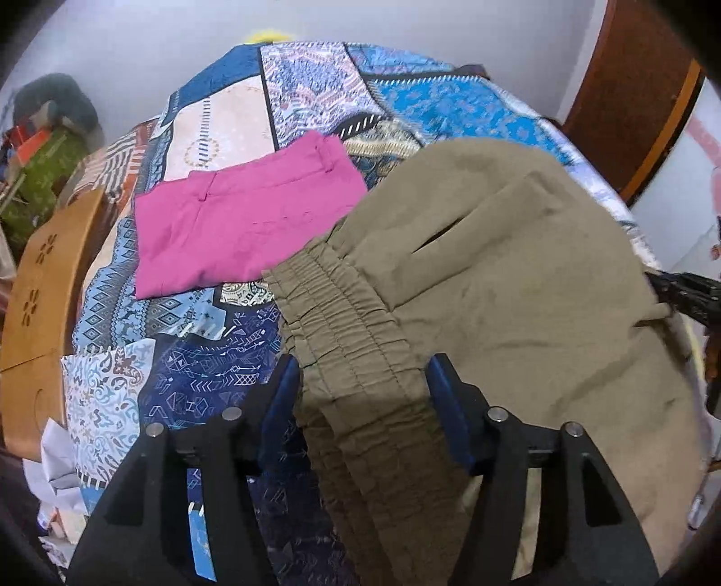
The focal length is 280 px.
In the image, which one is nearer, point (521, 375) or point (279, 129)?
point (521, 375)

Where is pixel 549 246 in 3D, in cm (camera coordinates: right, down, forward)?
(11.3, -2.6, 13.7)

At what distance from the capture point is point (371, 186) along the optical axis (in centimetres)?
26.0

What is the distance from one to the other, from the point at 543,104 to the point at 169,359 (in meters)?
2.486

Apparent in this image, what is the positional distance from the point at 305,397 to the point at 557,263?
0.155 meters

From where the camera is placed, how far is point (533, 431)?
0.210 feet

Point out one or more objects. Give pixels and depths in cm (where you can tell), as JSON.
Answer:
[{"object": "elastic waistband", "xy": [343, 334], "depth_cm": 13.1}, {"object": "wooden board", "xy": [36, 293]}, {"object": "bedspread", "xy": [216, 374], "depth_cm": 17.7}]

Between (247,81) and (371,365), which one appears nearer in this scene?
(371,365)

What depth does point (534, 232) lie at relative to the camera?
142 millimetres

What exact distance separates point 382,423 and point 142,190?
41.7 centimetres

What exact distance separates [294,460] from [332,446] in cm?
2.9

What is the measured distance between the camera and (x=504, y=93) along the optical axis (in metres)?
0.374

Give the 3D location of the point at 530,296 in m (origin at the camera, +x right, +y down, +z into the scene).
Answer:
(0.090, 0.003, 0.129)

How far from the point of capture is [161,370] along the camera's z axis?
6.58 inches

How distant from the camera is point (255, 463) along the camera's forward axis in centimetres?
5.7

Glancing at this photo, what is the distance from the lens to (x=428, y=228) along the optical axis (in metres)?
0.157

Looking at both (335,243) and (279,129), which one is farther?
(279,129)

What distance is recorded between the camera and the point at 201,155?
0.305m
